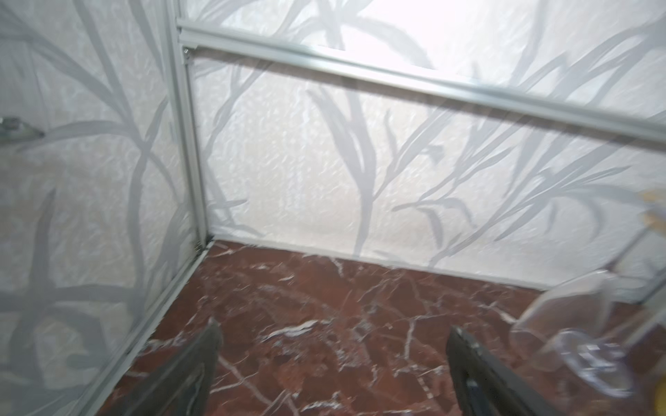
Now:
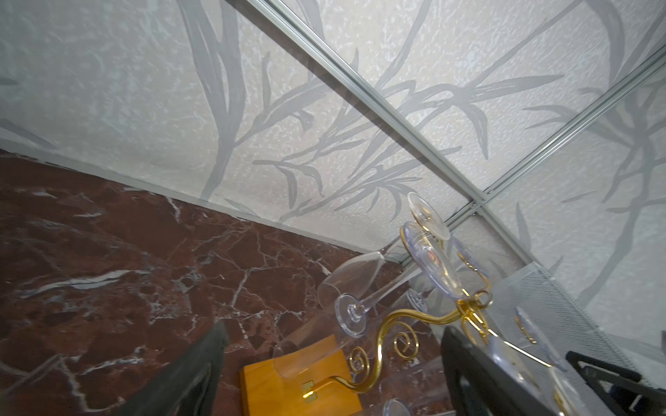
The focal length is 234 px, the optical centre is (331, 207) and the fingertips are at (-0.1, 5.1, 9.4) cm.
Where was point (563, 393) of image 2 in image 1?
out of view
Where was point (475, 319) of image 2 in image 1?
out of view
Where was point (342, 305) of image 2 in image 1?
[569, 346]
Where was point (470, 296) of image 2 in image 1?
out of view
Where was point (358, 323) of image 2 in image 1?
[614, 375]
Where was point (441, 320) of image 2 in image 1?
out of view
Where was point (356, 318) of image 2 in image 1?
[604, 367]
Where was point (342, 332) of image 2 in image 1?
[584, 386]
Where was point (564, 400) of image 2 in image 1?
out of view
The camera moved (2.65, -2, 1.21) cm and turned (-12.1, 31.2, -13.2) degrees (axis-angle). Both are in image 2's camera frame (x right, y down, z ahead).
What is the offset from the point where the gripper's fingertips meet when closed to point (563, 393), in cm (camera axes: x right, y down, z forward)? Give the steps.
Same point in image 1: out of view, so can't triangulate
Depth ≈ 21.1 cm
Right of the camera ≈ 21.0 cm
Down from the camera ≈ 15.8 cm
Offset = (right, down, depth) - fingertips = (21.0, 15.8, 21.1) - (-0.1, 5.1, 9.4) = (21.1, 10.7, 11.7) cm
Would the fingertips close on that exact spot? no
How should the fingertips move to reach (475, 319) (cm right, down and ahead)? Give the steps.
Same point in image 1: out of view, so can't triangulate
Depth ≈ 24.7 cm
Right of the camera ≈ 15.2 cm
Down from the camera ≈ 11.1 cm
Offset = (right, down, depth) - fingertips = (15.2, 11.1, 24.7) - (-0.1, 5.1, 9.4) = (15.3, 6.0, 15.3) cm
Would the fingertips close on that exact spot? no
